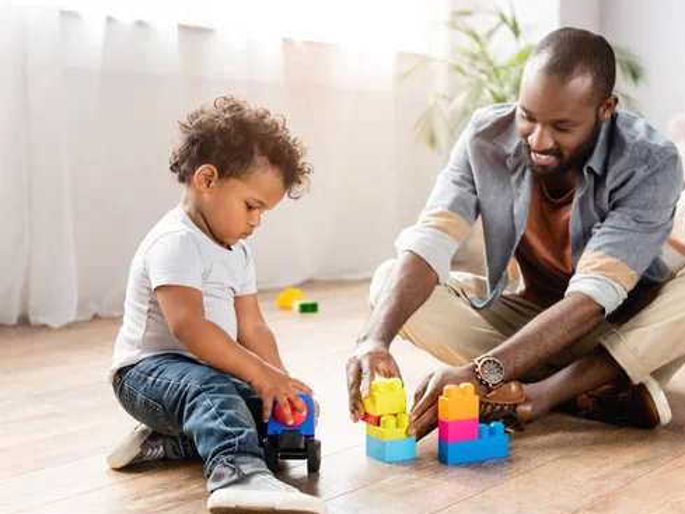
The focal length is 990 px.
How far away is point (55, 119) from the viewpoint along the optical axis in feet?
9.51

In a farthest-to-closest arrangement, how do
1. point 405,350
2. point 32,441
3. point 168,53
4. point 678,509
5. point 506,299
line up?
point 168,53
point 405,350
point 506,299
point 32,441
point 678,509

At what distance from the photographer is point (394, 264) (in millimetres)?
1961

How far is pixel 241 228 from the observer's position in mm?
1532

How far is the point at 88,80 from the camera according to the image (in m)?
3.03

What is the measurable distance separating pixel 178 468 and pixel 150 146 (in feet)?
6.20

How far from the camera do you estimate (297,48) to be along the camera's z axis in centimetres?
379

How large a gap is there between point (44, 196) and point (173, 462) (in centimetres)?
155

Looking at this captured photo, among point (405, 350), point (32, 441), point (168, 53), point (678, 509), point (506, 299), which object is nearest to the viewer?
point (678, 509)

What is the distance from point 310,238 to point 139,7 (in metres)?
1.22

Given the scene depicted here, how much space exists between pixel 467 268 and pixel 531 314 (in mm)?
2536

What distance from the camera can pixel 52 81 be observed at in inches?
114

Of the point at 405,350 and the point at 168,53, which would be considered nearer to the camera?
the point at 405,350

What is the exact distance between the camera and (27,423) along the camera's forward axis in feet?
5.93

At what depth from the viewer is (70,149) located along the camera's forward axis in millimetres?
3015

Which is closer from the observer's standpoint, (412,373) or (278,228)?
(412,373)

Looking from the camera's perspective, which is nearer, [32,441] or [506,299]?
[32,441]

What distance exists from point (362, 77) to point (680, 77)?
159cm

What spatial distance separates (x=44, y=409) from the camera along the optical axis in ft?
6.29

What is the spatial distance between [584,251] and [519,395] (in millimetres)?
303

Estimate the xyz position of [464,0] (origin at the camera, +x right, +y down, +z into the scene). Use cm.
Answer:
(58, -122, 471)

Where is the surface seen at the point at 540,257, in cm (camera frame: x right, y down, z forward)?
(40, 0, 198)

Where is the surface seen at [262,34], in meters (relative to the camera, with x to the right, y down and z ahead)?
(-0.29, -0.81, 3.59)
